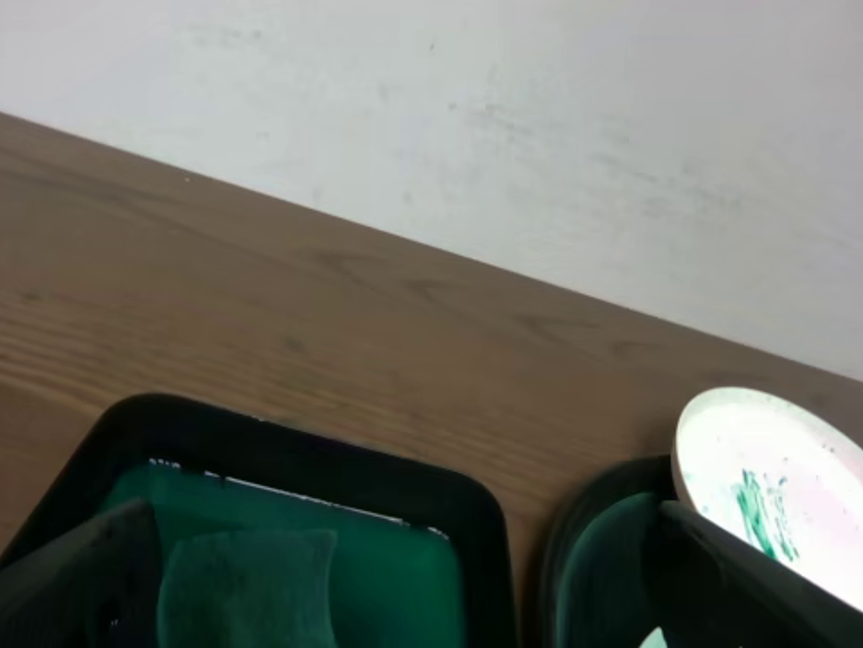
Identify whether the green sponge is left or right of the gripper in the image.
=> Left
So how far away from us is the green sponge in this picture? (in cm) Roughly is fine.
=> 22 cm
